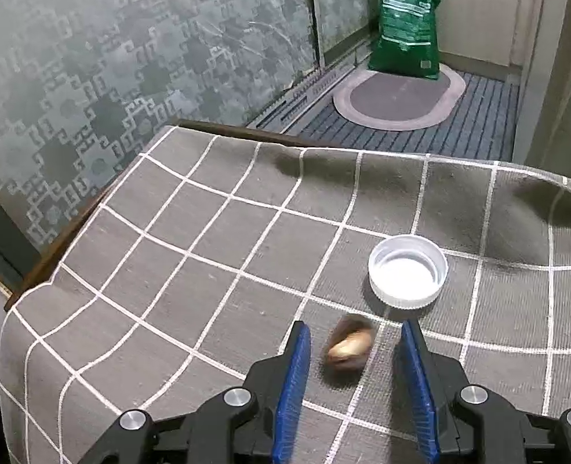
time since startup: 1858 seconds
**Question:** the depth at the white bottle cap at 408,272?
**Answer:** approx. 14.0 centimetres

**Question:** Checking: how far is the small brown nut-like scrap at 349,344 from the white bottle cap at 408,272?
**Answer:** approx. 4.4 centimetres

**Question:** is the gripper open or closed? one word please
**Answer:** open

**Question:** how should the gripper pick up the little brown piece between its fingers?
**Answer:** pinch it gently from both sides

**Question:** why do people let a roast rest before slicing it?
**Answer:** resting helps the meat hold on to its juices when it's cut.

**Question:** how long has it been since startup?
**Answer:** 1858 seconds

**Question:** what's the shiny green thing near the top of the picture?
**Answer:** looks like a plastic packet

